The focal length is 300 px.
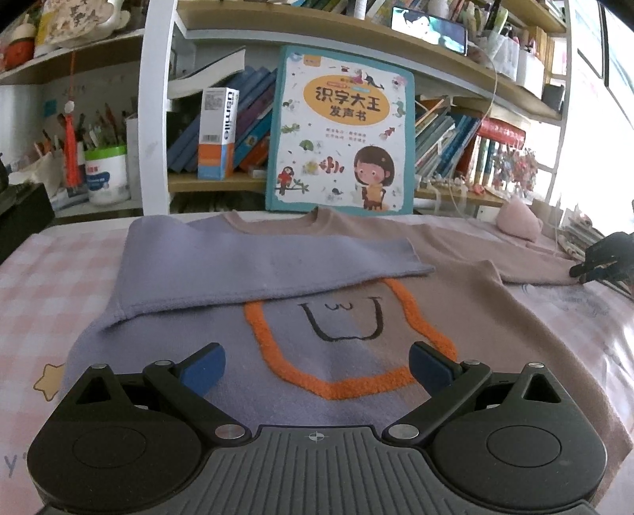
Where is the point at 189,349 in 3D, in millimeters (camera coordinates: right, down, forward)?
(-82, 49, 173)

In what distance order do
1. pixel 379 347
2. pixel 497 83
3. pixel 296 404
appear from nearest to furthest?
pixel 296 404, pixel 379 347, pixel 497 83

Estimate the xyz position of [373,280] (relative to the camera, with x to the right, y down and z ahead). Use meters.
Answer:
(0.052, 0.007, 0.275)

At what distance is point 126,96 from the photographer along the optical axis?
19.14 inches

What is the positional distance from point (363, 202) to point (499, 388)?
1.350 ft

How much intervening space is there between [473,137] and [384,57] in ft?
0.917

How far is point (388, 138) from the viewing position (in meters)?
0.452

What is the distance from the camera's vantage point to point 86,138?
1.354 ft

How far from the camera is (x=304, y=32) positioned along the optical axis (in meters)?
0.399

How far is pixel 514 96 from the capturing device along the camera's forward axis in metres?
0.504

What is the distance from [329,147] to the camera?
432mm

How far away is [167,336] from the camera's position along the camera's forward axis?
7.03 inches

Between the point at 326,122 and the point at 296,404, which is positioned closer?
the point at 296,404

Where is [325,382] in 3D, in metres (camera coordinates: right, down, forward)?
(0.004, 0.063, 0.165)

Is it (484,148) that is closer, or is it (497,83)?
(497,83)

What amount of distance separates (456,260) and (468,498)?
333 millimetres

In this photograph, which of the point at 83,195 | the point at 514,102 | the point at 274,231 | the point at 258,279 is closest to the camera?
the point at 258,279

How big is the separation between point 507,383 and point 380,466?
56mm

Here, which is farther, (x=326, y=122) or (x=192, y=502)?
(x=326, y=122)

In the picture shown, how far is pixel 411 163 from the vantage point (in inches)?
18.48

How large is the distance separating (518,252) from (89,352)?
564 millimetres

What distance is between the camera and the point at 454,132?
0.563 meters

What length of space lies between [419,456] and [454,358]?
16.3 cm
